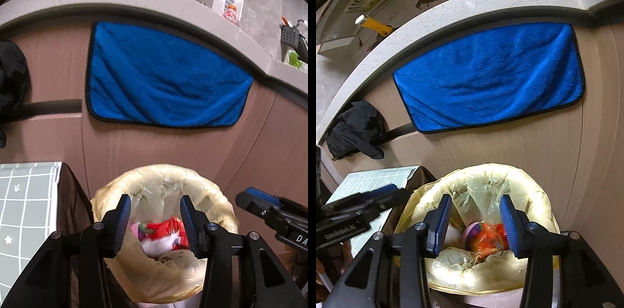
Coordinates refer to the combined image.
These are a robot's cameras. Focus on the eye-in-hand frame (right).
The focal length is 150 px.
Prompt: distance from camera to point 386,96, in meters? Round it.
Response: 0.30 meters.

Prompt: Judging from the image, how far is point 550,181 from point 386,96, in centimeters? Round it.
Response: 46 centimeters.

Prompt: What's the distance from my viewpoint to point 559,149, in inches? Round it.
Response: 11 inches.

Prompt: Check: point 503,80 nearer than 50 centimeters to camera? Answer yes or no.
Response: Yes.

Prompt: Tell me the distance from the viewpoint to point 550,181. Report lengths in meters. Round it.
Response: 0.32 meters.

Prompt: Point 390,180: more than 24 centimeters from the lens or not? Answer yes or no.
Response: Yes.

